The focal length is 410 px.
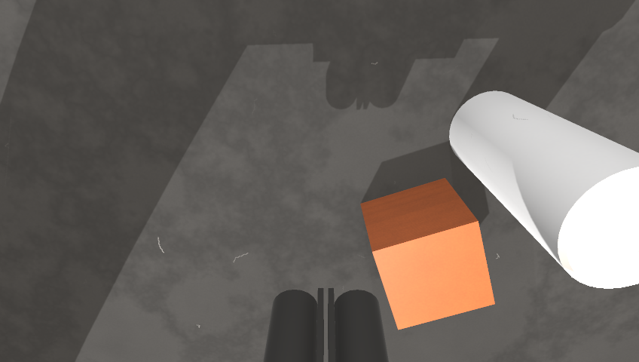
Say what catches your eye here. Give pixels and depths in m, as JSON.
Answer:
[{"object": "cylinder", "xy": [556, 184], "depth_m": 0.101}, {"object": "block", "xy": [428, 253], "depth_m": 0.151}]

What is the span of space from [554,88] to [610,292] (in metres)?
0.116

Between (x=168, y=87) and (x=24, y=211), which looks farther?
(x=24, y=211)

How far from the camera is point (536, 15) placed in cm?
15.6

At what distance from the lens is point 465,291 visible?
0.519 feet

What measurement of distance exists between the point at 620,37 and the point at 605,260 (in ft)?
0.356

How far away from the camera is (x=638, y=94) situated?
0.554 ft

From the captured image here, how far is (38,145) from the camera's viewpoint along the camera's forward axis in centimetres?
17.2

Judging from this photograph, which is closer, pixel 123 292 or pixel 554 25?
pixel 554 25

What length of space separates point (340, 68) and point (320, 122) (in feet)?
0.077

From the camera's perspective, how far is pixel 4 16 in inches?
6.00

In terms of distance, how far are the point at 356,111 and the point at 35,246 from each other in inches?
6.32

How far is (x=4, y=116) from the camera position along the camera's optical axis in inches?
6.58

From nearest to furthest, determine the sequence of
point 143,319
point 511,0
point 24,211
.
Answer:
1. point 511,0
2. point 24,211
3. point 143,319

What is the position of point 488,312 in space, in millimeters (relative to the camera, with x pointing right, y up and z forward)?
(88, -68, 213)

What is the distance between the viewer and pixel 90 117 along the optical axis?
6.61 inches

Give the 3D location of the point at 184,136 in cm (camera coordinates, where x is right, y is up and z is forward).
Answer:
(-5.6, 1.8, 17.2)

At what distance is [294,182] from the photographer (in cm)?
18.1
